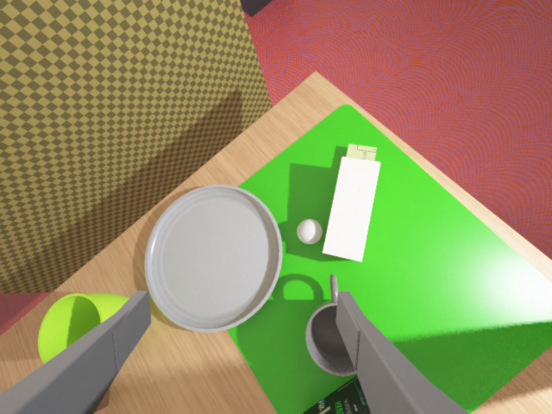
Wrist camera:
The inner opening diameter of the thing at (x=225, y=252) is 235 millimeters.
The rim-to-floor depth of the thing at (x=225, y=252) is 15 millimeters.
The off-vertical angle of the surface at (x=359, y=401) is 11 degrees.
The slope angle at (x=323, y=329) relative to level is 0 degrees.
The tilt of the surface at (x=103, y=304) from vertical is 1 degree.
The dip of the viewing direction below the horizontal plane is 71 degrees.
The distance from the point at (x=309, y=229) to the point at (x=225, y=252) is 153 millimeters.
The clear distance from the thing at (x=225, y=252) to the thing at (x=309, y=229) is 27 millimeters.
